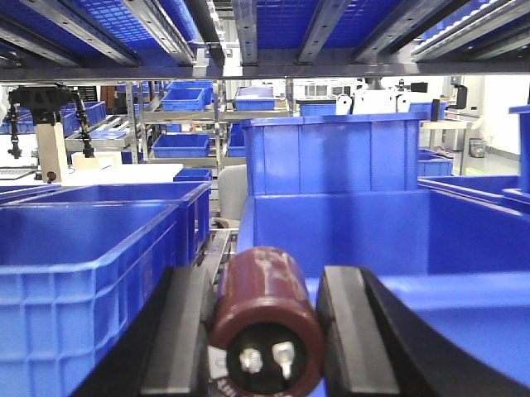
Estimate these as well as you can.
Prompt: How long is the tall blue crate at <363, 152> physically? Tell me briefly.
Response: 0.305 m, roughly.

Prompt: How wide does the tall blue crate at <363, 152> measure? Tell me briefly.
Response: I'd say 0.136 m.

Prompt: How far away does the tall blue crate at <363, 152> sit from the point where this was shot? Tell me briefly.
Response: I'd estimate 0.722 m.

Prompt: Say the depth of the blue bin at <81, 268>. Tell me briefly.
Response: The blue bin at <81, 268> sits about 0.332 m away.

